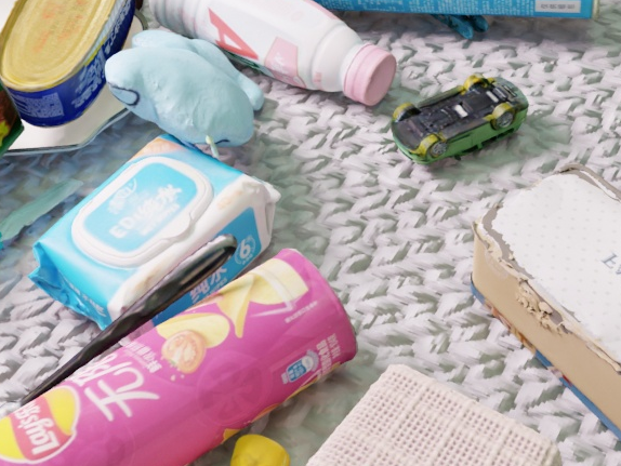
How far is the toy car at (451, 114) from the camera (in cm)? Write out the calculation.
Edges: (396, 144), (522, 92)
Actual size ≈ 9.0 cm
Apparent size = √((522 − 396)² + (144 − 92)²) = 136 px
Focal length ≈ 990 px
Depth = focal length × actual size ÷ apparent size = 990 × 9.0 ÷ 136 = 65.5 cm
